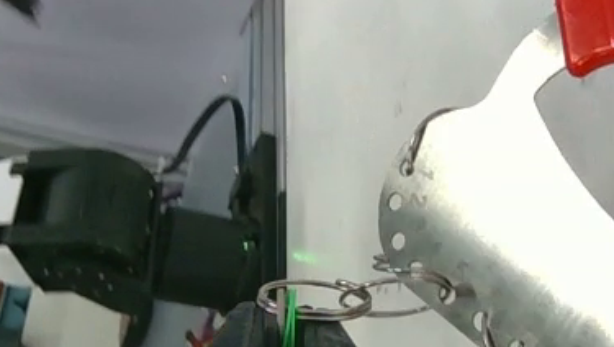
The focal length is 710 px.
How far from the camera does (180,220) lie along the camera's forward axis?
44.4 cm

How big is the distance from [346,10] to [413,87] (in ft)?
0.435

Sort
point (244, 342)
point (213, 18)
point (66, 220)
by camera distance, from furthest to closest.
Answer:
point (213, 18), point (66, 220), point (244, 342)

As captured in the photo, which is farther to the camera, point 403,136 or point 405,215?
point 403,136

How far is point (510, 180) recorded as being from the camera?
0.145 metres

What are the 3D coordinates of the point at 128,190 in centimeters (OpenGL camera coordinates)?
(-10.6, -1.1, -42.2)

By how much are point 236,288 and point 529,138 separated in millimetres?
324

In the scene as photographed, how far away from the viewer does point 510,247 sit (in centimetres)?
14.3

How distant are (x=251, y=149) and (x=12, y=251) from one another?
193 mm

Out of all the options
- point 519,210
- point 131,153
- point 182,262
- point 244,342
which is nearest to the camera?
point 244,342

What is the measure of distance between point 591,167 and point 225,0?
0.508 m

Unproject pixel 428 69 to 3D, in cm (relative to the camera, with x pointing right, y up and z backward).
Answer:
(5.4, 4.5, -31.9)

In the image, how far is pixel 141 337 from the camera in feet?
2.713

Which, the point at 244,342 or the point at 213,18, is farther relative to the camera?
the point at 213,18

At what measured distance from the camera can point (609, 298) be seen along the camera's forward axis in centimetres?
13.0

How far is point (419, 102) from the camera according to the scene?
0.318 m

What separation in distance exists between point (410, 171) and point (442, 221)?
1.4 centimetres

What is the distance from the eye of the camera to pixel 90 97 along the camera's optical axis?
29.43 inches

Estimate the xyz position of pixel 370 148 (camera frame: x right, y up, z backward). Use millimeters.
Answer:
(32, 12, -356)

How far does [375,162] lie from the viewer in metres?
0.346

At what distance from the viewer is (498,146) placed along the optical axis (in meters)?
0.148

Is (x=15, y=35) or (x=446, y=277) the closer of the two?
(x=446, y=277)

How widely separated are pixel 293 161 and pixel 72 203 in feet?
0.473
